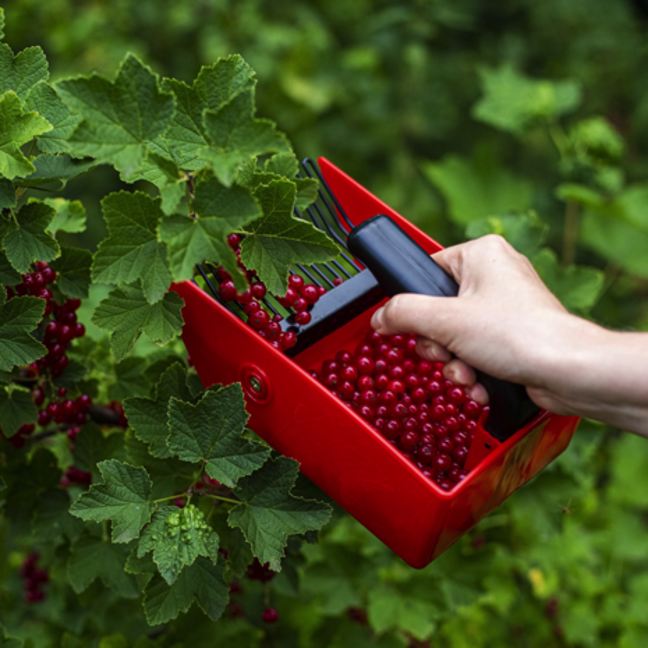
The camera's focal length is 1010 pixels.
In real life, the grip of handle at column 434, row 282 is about 14cm long.
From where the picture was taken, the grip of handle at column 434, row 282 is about 56cm away.
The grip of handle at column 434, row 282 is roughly 4cm across.
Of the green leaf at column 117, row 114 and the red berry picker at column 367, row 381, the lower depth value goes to the green leaf.
